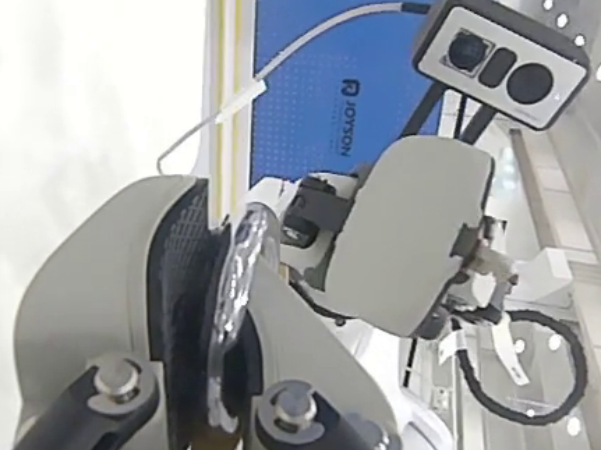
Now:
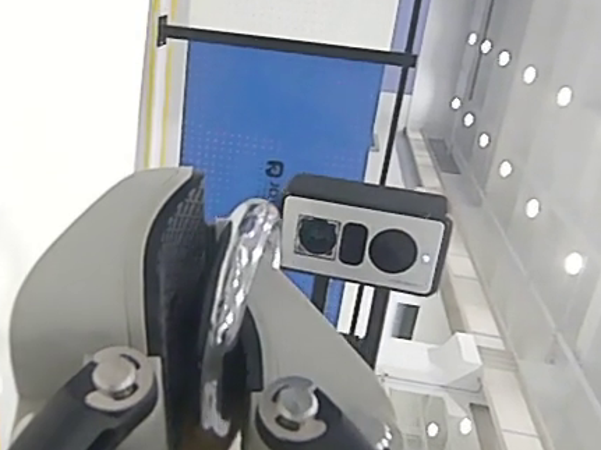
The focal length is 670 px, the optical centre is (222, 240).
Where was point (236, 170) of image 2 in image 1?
[311, 90]
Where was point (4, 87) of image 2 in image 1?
[70, 46]
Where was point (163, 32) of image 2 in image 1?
out of view
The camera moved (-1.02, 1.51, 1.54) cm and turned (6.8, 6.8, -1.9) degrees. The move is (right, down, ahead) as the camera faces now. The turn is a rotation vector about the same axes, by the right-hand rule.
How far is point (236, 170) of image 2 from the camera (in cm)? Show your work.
Match in image 1: (311, 90)
Lens distortion: small
Corrected for the turn = (311, 90) rotated by (-6.8, -6.8, 1.9) degrees = (233, 174)
Disparity in y = 174 - 170 = 4 px, too small to triangulate
Depth: about 332.9 cm
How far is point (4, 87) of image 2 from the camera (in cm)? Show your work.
Match in image 1: (70, 46)
Lens distortion: small
Corrected for the turn = (70, 46) rotated by (-6.8, -6.8, 1.9) degrees = (-6, 119)
Disparity in y = 119 - 87 = 32 px
Pixels from centre = 119 - 240 = -121 px
Depth = (focal length * move down - pixels from centre * move ahead) / disparity = (670 * 1.51 - (-121) * 1.54) / 32 = (1011.7 - (-186.34)) / 32 = 1198.04 / 32 = 37.4 cm
